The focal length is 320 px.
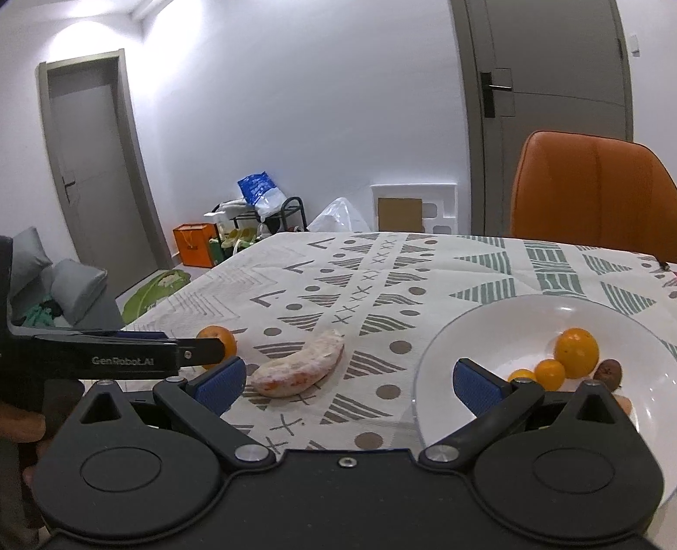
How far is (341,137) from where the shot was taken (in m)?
1.685

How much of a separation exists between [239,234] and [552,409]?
220.6 centimetres

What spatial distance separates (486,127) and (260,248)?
1.325 meters

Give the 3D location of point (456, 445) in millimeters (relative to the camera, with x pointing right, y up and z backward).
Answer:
(24, -35, -57)

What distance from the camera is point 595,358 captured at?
173 millimetres

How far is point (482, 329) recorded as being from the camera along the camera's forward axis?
23.1 cm

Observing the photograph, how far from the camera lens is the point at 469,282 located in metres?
0.339

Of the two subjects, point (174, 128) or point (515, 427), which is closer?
point (515, 427)

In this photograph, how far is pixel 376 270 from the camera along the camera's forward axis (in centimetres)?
40.5

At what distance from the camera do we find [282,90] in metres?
1.680

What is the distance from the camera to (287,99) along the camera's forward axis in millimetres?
1703

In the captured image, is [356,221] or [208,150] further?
[208,150]

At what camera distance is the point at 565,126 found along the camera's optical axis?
1.136m

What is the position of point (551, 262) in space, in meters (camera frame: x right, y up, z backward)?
(0.273, 0.017, -0.351)

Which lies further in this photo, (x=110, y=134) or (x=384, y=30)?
(x=110, y=134)

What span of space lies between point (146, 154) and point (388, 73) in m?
2.015

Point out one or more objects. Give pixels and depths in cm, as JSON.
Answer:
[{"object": "brown fruit", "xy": [609, 372], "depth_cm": 16.1}, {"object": "orange chair", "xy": [595, 195], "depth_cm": 53.1}, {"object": "white plate", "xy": [469, 334], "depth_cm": 22.7}, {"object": "wrapped fruit", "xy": [300, 369], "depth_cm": 23.9}]

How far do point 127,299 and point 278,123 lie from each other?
1.747 meters
